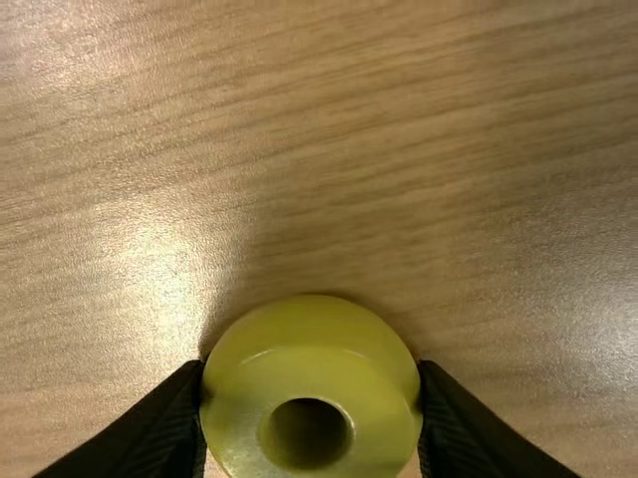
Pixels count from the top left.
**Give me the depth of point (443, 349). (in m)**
Approx. 0.095 meters

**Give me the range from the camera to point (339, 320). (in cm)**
Approx. 8.2 centimeters

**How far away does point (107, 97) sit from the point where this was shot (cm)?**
Approx. 7.9 centimeters

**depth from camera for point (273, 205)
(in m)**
Approx. 0.085 meters

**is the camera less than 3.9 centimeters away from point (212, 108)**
No

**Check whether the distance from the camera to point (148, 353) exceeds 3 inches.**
Yes

